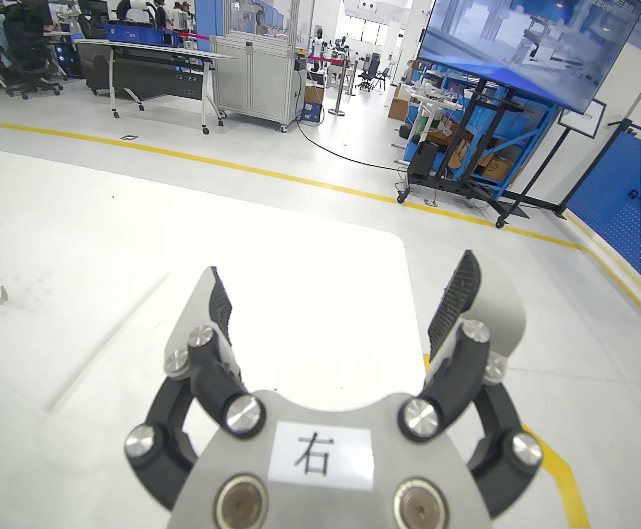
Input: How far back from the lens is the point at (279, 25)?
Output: about 2.59 m
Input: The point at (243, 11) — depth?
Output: about 2.50 m
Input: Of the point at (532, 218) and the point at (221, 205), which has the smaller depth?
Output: the point at (221, 205)
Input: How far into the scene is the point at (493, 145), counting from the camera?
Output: about 2.37 m
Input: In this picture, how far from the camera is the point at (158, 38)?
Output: about 2.15 m
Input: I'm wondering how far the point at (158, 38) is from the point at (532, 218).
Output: about 4.21 m
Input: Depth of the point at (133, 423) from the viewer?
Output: about 0.21 m
